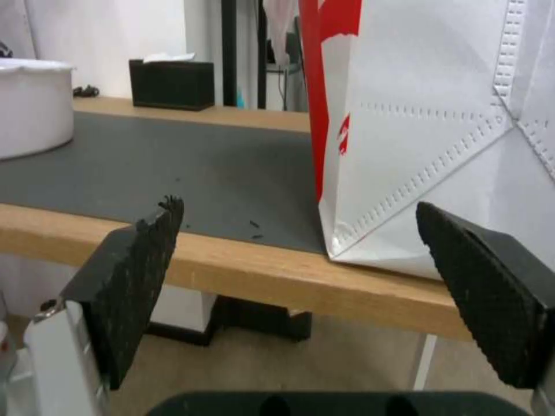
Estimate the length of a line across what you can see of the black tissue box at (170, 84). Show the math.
Actual size ~ 23.0 cm
Edge pixels: (131, 83), (214, 87)
Apparent size = sqrt((214 - 131)**2 + (87 - 83)**2) = 83 px
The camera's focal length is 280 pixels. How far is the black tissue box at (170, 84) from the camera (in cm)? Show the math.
Depth = focal length * actual size / apparent size = 280 * 23.0 / 83 = 77.6 cm
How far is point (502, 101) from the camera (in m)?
0.19
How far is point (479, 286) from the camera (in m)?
0.09
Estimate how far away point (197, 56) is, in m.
0.97
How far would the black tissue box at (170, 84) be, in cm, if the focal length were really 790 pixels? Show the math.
Depth = focal length * actual size / apparent size = 790 * 23.0 / 83 = 218.9 cm
